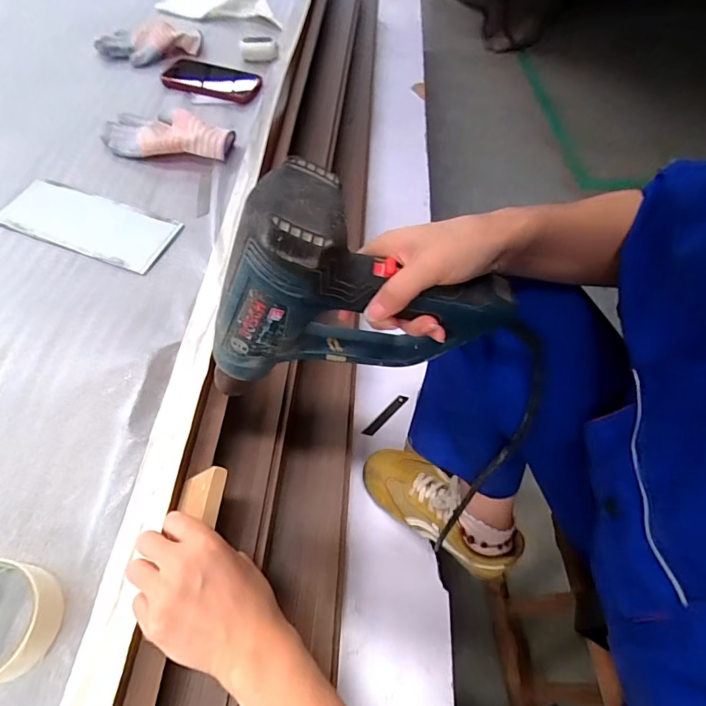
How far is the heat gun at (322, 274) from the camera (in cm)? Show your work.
Edge pixels: (218, 304), (513, 304)
Physical size: about 24.8 cm
Size in the image = 513 - 218 = 295 px
Focal length: about 440 px
Distance from the camera = focal length * physical size / size in the image = 440 * 24.8 / 295 = 37.0 cm
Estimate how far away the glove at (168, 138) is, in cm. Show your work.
Edge pixels: (102, 132), (235, 135)
Physical size: about 20.4 cm
Size in the image = sqrt((235 - 102)^2 + (135 - 132)^2) = 133 px
Distance from the camera = focal length * physical size / size in the image = 440 * 20.4 / 133 = 67.5 cm
